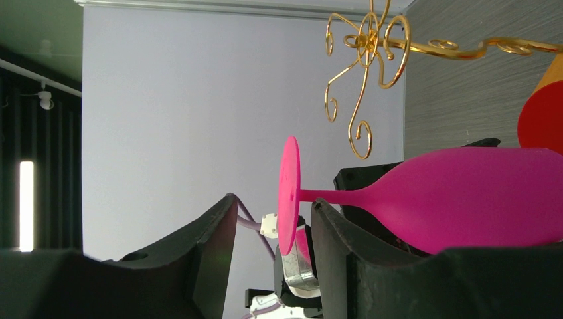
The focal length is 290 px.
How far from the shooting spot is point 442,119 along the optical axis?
66.5 centimetres

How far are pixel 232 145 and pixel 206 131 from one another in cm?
8.8

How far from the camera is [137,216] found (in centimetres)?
83.9

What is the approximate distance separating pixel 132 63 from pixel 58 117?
183.1 cm

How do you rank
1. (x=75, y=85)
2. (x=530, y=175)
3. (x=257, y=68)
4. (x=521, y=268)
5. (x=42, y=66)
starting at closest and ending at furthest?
1. (x=521, y=268)
2. (x=530, y=175)
3. (x=257, y=68)
4. (x=42, y=66)
5. (x=75, y=85)

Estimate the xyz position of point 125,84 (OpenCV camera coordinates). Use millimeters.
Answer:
(-443, -227, 826)

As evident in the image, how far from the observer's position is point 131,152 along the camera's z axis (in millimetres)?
833

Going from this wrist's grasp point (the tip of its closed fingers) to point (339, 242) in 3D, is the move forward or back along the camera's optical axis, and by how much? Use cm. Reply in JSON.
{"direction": "back", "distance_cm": 6.9}

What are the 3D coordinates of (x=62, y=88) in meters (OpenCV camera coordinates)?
(-1.644, -0.566, 2.160)

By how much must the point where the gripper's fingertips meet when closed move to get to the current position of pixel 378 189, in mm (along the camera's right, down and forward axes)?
(60, -3, 13)

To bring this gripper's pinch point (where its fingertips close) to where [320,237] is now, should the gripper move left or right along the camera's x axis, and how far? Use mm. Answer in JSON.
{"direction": "right", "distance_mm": 19}

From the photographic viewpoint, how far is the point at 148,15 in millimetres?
828

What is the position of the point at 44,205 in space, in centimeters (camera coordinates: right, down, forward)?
(-171.7, 30.7, 208.3)

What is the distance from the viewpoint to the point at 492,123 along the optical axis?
527mm

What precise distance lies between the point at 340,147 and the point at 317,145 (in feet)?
0.245

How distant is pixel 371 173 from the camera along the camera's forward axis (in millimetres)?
252

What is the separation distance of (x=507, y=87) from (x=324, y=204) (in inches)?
22.00

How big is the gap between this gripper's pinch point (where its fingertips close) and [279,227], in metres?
0.053

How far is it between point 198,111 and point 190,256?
0.829m

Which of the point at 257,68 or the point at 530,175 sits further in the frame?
the point at 257,68

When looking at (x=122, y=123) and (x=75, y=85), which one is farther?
(x=75, y=85)

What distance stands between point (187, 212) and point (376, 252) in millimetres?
845

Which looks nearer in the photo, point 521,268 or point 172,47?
point 521,268

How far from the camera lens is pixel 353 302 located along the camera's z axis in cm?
6.5

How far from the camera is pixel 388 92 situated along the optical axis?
910mm

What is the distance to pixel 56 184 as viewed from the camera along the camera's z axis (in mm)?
2173

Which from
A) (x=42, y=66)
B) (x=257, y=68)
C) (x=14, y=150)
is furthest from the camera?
(x=42, y=66)
